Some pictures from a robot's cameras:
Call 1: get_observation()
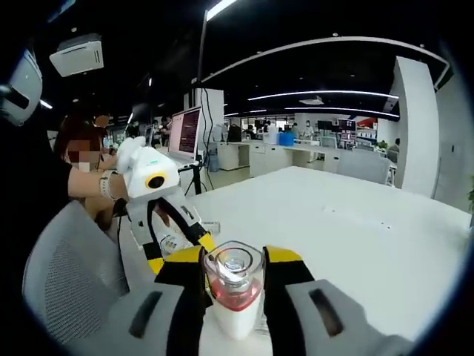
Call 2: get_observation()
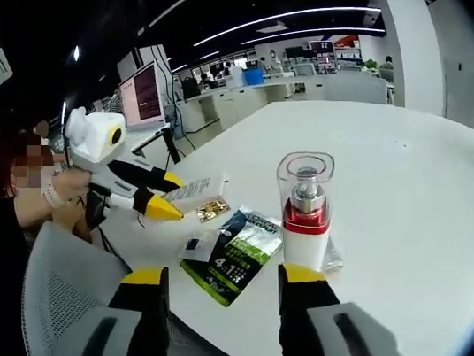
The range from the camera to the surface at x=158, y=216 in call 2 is 0.2 metres.
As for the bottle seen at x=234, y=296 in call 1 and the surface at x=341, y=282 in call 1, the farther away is the surface at x=341, y=282 in call 1.
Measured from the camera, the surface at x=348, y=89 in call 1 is 3.0 metres away.
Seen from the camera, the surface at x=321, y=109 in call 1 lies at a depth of 4.6 metres.
